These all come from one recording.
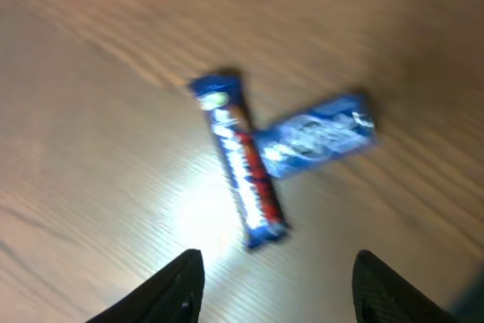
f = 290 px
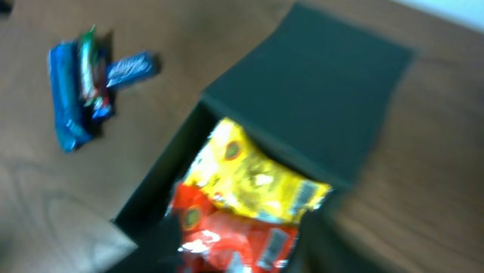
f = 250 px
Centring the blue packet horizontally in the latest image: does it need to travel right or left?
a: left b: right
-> b
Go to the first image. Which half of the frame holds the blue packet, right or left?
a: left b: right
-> b
